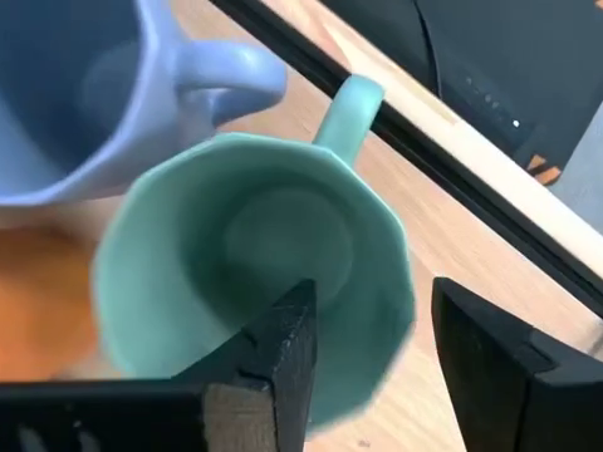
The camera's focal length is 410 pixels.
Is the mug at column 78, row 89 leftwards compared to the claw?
Yep.
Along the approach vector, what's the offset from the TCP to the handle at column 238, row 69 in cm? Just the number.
3.4
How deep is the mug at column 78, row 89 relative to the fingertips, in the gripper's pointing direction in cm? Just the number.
9.6
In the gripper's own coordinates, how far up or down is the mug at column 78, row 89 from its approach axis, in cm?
5.0 up
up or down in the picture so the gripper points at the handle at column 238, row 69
up
